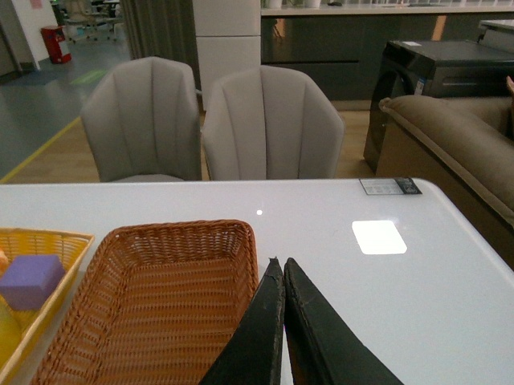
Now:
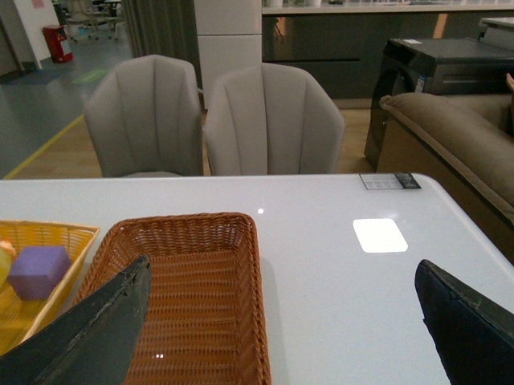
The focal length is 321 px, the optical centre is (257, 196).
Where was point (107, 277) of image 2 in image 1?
[101, 287]
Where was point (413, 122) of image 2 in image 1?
[412, 125]
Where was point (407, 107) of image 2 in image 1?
[407, 110]
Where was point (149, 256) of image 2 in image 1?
[145, 264]
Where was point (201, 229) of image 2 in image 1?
[199, 237]
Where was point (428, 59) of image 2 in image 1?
[427, 61]
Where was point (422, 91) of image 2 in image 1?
[422, 93]
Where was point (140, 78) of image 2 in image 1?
[137, 80]
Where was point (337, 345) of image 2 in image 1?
hidden
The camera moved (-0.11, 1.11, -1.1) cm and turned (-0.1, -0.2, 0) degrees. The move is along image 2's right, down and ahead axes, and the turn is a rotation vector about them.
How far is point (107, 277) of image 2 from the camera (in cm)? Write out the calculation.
In image 1: (101, 287)
Lens distortion: small
With the camera's turn undone = (101, 287) rotated by (0.1, 0.2, 0) degrees = (102, 286)
Parallax in y = 286 - 277 = 9 px, too small to triangulate
Estimated depth ≈ 48.5 cm
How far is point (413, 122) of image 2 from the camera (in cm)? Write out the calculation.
In image 1: (412, 125)
Lens distortion: small
With the camera's turn undone = (412, 125) rotated by (0.1, 0.2, 0) degrees = (413, 124)
Parallax in y = 124 - 122 = 2 px, too small to triangulate
Estimated depth ≈ 138.9 cm
